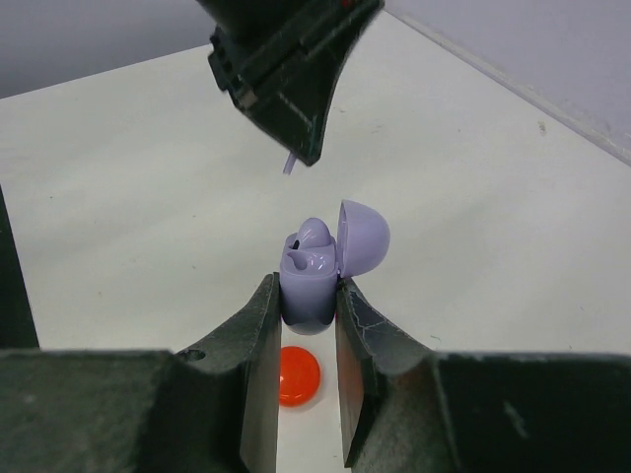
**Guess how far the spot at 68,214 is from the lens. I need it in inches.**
16.7

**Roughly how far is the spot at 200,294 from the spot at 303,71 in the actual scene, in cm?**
23.6

